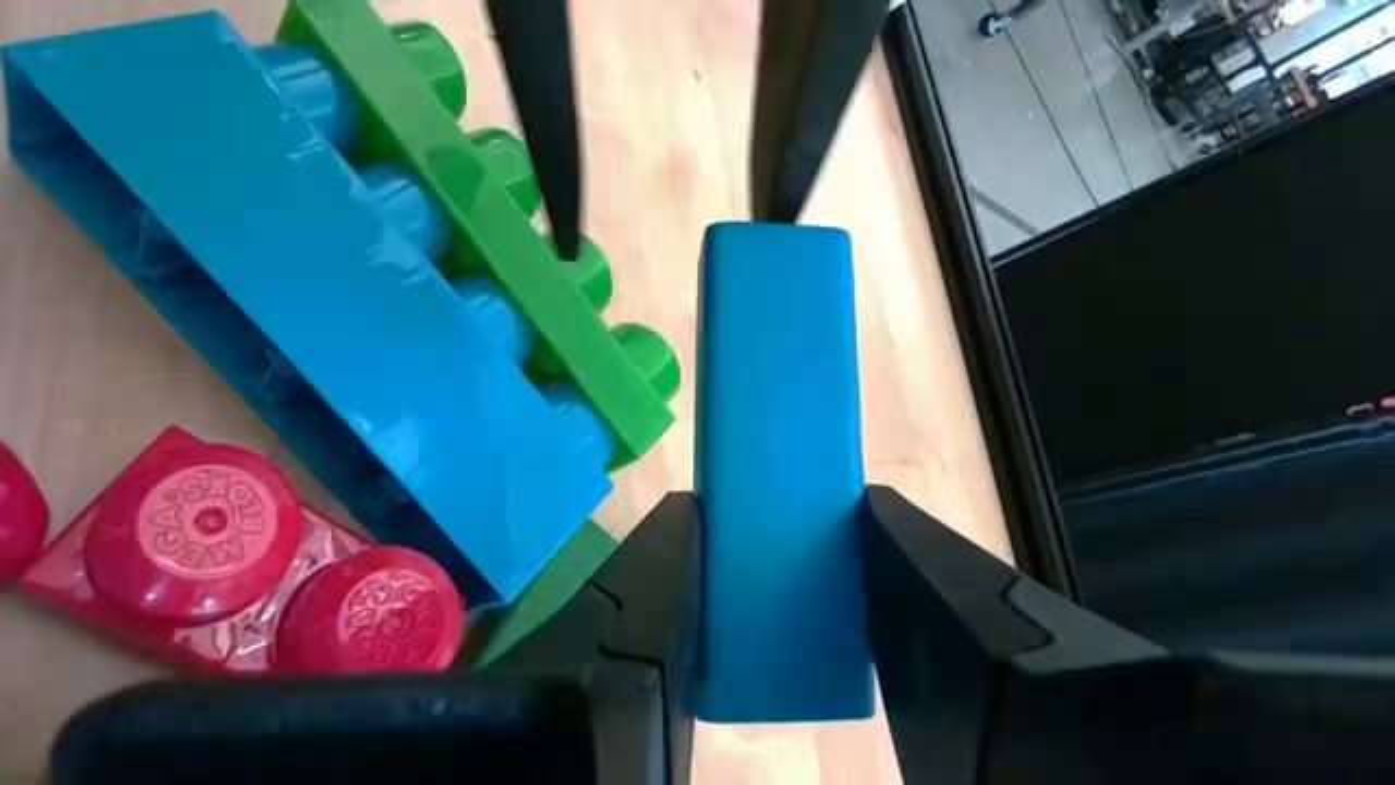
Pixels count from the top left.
1. Suppose the camera faces due south. Is the big blue brick at (166,142) on the east or west side of the long green brick at (415,138)?
East
2. Which way would you flick the long green brick at (415,138), right or left from the camera's view, to widen its gap to the slim blue bar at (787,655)?
Left
3. If the big blue brick at (166,142) were pulled directly toward the slim blue bar, would it move to the right or left in the image?
Right
4. Suppose a lens blur is added that grows stronger with distance from the camera. Which of the slim blue bar or the long green brick at (415,138) would be more blurred?
The long green brick
